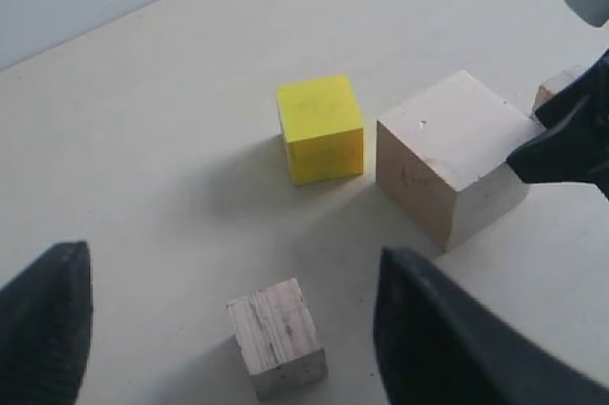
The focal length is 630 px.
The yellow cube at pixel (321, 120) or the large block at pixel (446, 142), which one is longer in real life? large block
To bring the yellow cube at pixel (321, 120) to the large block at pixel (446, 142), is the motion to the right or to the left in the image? right
